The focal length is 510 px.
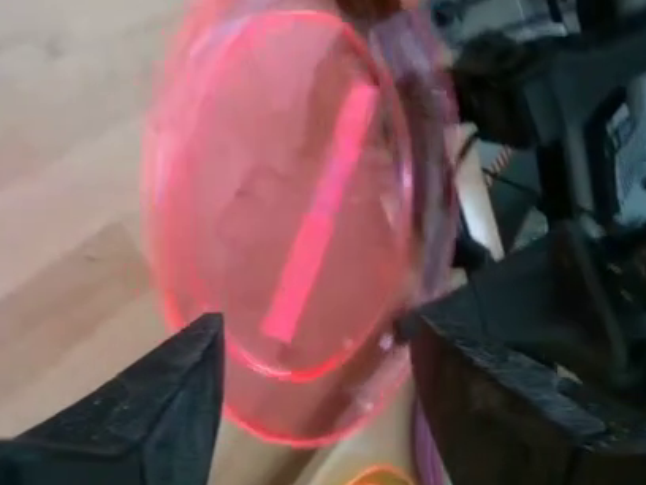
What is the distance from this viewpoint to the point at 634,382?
8.52 inches

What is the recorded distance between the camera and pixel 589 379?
8.61 inches

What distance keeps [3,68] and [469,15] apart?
47.6 cm

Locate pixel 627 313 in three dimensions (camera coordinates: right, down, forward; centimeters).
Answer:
(11.3, 2.6, 20.3)

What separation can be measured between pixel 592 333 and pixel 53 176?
266 mm

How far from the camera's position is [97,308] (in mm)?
284

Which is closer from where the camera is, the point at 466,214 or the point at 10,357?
the point at 10,357

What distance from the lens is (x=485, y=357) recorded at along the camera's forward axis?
8.3 cm

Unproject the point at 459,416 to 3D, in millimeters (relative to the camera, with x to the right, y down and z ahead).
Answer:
(22, 28, 85)

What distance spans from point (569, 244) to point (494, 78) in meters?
0.258

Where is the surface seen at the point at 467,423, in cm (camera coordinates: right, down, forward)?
(2.2, 2.8, 8.3)

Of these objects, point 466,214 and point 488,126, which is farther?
point 466,214

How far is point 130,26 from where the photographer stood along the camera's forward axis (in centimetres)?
30.4

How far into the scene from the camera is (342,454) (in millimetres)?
385

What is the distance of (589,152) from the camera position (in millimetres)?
795

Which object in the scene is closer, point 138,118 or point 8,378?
point 8,378

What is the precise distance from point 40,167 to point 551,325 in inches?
10.12

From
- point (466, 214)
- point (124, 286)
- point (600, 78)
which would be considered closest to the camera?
point (124, 286)

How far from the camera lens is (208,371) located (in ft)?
0.281

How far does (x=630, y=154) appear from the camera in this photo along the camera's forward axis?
2.810 ft

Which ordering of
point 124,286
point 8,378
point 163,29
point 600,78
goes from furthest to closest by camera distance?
point 600,78 > point 163,29 > point 124,286 > point 8,378

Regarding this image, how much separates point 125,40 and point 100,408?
0.294m

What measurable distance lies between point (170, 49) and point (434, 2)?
33.6cm
